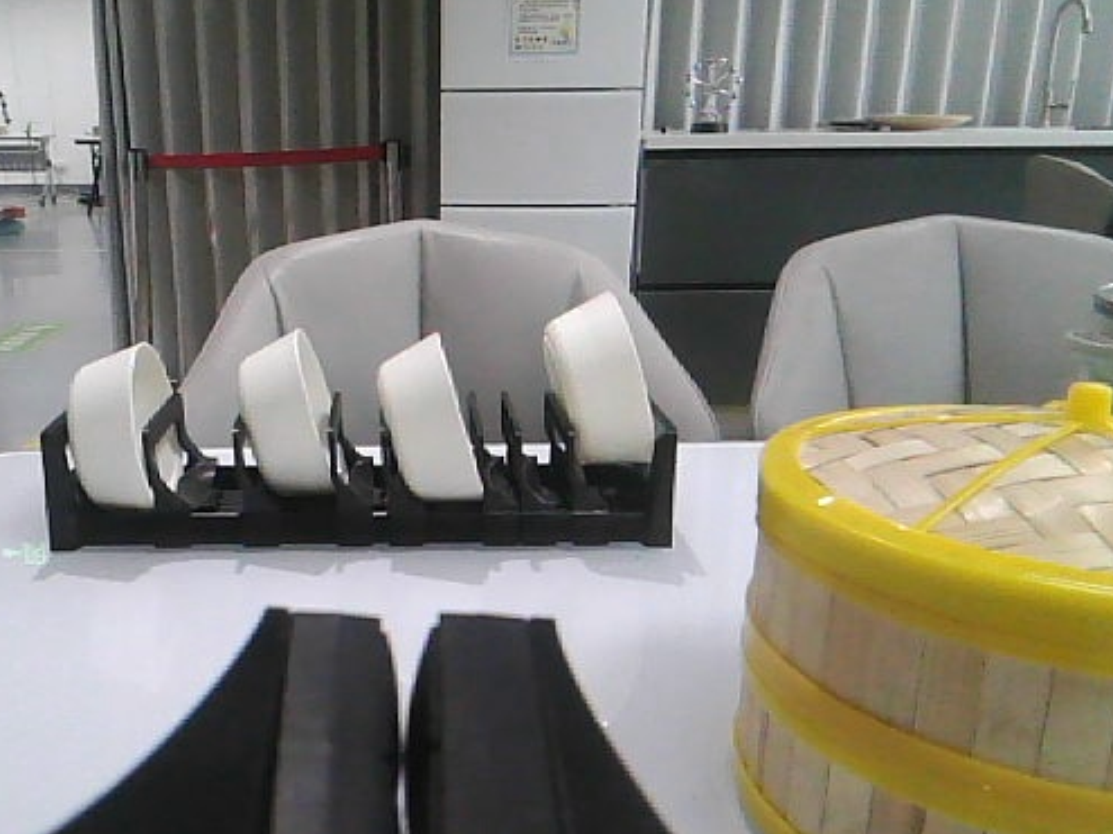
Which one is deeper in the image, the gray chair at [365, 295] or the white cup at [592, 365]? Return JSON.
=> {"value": "gray chair"}
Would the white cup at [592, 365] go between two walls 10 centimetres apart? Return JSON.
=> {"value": true}
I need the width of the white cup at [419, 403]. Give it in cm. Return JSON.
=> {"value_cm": 4.7}
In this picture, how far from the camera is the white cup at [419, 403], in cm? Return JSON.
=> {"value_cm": 69.4}
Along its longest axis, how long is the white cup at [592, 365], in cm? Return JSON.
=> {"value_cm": 10.5}
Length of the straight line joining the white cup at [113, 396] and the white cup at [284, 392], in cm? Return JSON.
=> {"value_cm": 10.7}
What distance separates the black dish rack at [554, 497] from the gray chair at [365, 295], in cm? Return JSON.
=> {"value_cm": 40.2}
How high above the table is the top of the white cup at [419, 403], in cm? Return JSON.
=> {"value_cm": 11.8}
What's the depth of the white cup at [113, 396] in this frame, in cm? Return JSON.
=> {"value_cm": 69.9}
